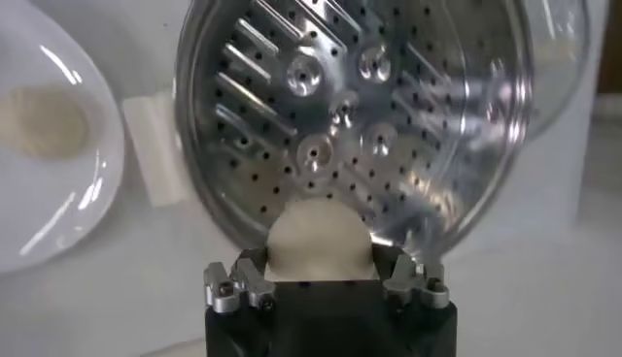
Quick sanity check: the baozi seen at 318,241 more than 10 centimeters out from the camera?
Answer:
yes
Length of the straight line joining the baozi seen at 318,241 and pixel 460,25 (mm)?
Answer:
253 millimeters
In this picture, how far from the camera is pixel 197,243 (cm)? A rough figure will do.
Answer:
46 centimeters
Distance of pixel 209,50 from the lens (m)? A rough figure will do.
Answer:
0.26 meters
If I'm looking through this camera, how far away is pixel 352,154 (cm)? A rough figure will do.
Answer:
33 centimeters
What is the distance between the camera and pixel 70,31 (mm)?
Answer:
355 millimeters
